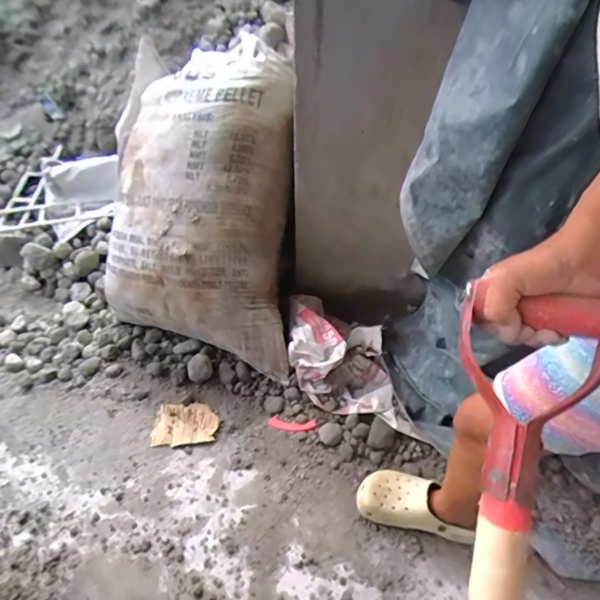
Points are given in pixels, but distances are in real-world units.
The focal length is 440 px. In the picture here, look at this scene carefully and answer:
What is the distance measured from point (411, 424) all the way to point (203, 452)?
1.624ft

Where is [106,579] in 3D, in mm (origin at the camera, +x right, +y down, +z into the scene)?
(-372, 539, 839)

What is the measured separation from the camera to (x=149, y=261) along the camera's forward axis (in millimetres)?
1033

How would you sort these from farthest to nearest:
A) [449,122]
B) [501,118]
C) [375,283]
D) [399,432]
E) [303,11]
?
[375,283], [399,432], [303,11], [449,122], [501,118]

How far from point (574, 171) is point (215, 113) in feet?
2.56

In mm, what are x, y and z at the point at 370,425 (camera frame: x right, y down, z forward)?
(169, 300, 1041)

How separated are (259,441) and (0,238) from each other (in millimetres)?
1127

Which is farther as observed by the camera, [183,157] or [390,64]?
[183,157]

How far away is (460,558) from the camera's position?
86.3 centimetres

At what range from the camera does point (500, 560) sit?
0.31 metres

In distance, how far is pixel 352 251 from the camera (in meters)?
1.22

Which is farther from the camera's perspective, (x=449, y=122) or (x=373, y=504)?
(x=373, y=504)

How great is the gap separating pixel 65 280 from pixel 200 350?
22.08 inches

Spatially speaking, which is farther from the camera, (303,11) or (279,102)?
(279,102)

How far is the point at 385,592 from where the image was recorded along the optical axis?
0.81 m

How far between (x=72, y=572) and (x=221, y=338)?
1.782ft

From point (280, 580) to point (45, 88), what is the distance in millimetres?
1832

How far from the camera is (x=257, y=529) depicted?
0.89m

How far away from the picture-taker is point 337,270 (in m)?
1.26

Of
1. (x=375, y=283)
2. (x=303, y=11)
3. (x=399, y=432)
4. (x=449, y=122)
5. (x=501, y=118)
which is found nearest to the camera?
(x=501, y=118)

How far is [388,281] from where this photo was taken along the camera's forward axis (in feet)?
4.21

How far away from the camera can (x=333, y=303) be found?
1.35 metres

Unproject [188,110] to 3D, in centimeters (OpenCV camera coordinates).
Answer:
(-27.0, -45.8, 105.5)
